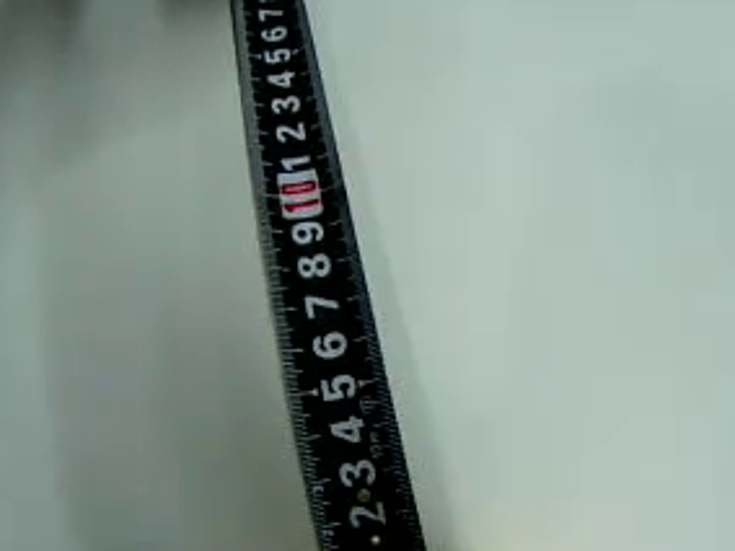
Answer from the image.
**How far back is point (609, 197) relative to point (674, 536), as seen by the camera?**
27 mm.

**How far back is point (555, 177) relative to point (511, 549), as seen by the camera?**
25 mm.

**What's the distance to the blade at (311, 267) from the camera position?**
129 mm.

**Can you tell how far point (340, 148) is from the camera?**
154 mm.

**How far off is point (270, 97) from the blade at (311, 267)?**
52 mm.

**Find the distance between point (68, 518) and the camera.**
135 mm.

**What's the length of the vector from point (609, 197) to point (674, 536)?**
93 mm.

